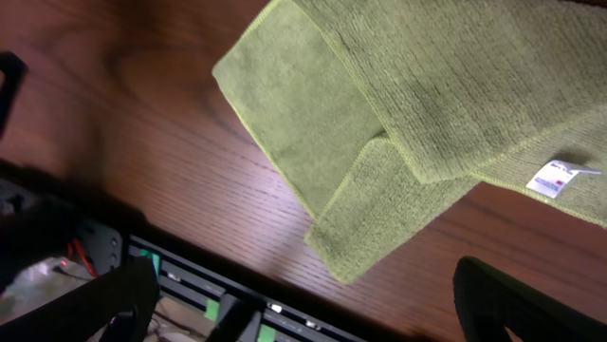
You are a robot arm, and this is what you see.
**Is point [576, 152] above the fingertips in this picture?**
Yep.

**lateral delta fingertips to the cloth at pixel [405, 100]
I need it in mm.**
78 mm to the right.

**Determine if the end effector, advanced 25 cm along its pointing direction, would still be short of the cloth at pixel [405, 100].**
Nope.

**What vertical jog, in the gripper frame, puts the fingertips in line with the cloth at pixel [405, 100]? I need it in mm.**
22 mm up.

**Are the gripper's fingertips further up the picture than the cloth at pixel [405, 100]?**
Nope.

